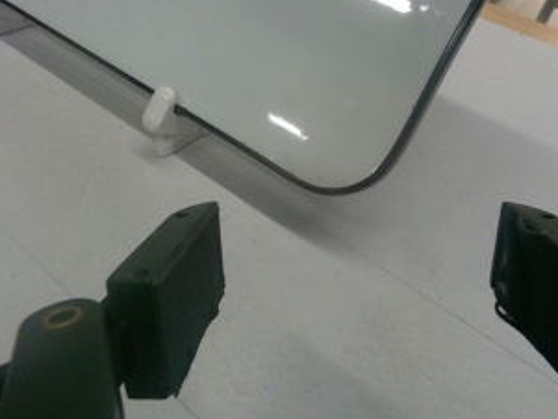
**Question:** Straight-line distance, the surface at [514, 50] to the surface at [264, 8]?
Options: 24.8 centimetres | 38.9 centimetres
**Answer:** 24.8 centimetres

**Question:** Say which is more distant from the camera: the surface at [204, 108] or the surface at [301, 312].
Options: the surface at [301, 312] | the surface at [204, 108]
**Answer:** the surface at [204, 108]

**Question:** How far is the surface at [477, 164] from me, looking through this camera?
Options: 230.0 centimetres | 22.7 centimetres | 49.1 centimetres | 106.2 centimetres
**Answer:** 22.7 centimetres

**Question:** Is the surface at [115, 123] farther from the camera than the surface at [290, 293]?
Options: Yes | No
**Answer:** Yes

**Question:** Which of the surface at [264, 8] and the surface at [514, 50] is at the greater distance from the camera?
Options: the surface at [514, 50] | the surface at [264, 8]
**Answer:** the surface at [514, 50]

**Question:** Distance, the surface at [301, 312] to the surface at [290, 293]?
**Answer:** 0.9 centimetres

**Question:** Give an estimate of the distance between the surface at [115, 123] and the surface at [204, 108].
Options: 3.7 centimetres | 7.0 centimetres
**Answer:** 7.0 centimetres

